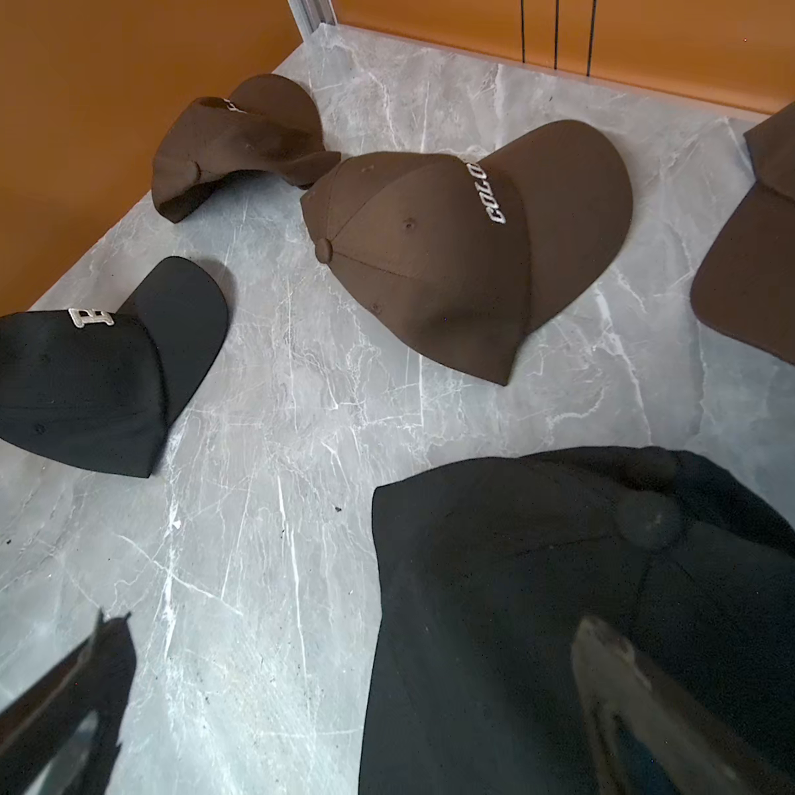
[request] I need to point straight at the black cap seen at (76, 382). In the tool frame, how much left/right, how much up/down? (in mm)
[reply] Left: 249 mm, down: 85 mm
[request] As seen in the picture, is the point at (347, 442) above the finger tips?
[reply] Yes
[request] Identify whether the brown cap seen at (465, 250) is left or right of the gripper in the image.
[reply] Right
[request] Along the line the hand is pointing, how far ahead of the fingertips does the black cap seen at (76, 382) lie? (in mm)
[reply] Roughly 294 mm
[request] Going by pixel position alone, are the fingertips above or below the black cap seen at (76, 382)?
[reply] Below
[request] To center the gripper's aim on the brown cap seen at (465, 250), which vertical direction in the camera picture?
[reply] Up
